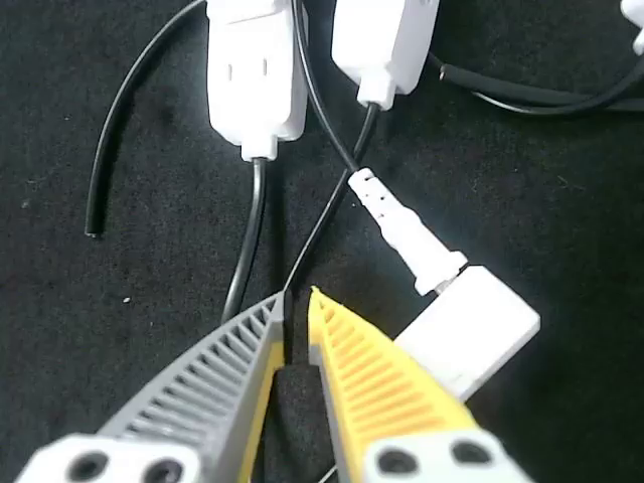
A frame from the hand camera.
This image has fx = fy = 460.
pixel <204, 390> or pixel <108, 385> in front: pixel <204, 390>
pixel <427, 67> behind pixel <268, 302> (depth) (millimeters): 32
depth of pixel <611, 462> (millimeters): 121
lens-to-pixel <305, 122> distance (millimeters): 161
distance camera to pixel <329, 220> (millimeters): 151
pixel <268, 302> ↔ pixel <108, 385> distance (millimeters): 82
